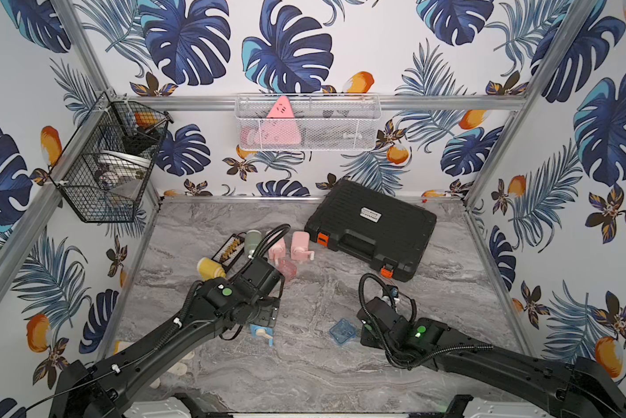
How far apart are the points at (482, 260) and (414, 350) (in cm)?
67.3
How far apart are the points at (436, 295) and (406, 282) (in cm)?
9.2
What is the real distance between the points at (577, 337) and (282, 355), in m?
0.714
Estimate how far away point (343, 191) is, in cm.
117.5
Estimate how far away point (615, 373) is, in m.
0.686
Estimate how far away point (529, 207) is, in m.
0.957
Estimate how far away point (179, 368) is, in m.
0.851
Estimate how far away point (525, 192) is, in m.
0.967
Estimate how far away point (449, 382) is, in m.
0.836
